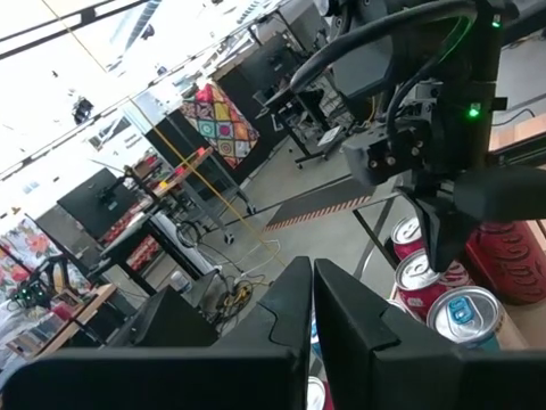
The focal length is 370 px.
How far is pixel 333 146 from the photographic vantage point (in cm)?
448.2

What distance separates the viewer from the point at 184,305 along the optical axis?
2.66 metres

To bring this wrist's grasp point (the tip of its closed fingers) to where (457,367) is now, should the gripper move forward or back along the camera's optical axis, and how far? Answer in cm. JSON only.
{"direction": "back", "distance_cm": 7.4}

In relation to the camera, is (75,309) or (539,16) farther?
(75,309)

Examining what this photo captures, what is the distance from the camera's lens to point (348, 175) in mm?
3588

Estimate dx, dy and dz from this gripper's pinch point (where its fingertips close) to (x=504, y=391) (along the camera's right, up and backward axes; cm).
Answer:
(1.1, 0.2, 7.4)

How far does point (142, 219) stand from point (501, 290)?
3152 mm

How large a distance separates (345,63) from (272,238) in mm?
3403

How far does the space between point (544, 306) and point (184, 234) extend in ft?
11.30

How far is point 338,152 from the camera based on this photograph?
14.113ft

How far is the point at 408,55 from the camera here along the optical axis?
0.707 ft

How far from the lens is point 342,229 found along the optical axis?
9.329 feet

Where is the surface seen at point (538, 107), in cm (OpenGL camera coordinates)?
(173.4, 63.5, -236.0)

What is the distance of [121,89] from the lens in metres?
4.67

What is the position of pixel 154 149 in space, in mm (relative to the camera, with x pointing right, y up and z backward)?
(-1554, 721, -4845)

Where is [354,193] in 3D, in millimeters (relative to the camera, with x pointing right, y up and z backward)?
(709, 103, -3203)

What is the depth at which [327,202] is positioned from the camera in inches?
135.56

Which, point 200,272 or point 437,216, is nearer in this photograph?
point 437,216

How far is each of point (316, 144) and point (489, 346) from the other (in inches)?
180.54

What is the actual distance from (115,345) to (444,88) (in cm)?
254.7

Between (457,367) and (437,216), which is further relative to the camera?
(437,216)

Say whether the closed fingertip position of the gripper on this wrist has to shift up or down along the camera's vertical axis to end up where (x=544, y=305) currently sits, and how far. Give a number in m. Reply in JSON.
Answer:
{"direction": "down", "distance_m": 0.082}

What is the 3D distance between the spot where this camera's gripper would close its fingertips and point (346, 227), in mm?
2768

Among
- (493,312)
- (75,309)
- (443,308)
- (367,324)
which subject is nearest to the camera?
(367,324)

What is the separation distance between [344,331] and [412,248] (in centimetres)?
34.6

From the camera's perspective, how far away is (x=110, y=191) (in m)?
3.14

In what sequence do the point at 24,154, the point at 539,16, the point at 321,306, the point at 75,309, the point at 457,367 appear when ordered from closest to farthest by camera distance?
the point at 457,367 → the point at 321,306 → the point at 539,16 → the point at 75,309 → the point at 24,154
